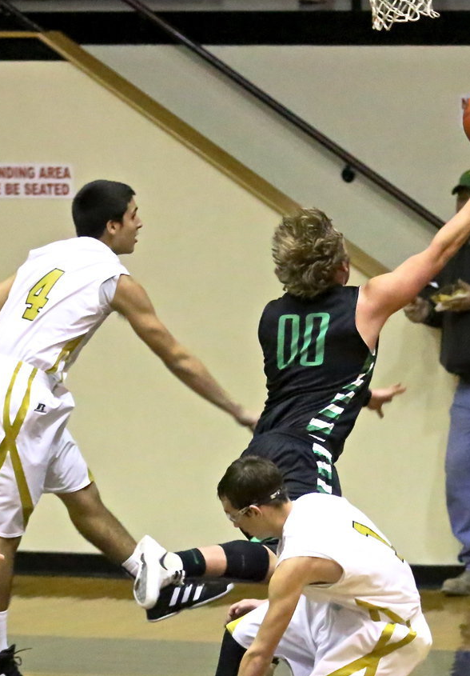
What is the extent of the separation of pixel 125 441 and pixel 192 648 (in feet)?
10.8

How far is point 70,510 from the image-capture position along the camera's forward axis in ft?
38.8

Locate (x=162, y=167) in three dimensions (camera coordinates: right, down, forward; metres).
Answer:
(-0.42, -0.99, 18.05)

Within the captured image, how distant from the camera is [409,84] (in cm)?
1861

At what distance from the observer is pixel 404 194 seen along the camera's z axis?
18.0m

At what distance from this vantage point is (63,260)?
38.4 feet

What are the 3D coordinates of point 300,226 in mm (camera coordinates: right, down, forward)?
(220, -374, 10331)

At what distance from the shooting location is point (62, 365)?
1175 cm

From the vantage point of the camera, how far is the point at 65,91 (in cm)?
1825

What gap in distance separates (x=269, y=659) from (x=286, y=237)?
189cm

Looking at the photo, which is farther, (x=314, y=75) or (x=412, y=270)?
(x=314, y=75)

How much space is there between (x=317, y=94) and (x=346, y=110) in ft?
0.73

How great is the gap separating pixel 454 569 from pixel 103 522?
5.87 meters

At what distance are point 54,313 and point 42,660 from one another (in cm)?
359

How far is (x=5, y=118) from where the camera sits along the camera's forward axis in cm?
1850

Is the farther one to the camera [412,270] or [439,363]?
[439,363]

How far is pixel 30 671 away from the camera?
1433 centimetres

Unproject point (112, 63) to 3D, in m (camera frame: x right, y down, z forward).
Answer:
(-0.78, -1.74, 19.65)

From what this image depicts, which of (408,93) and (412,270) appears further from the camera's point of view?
(408,93)

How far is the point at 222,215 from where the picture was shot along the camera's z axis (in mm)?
17940

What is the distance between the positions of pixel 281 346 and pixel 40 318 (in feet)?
4.54
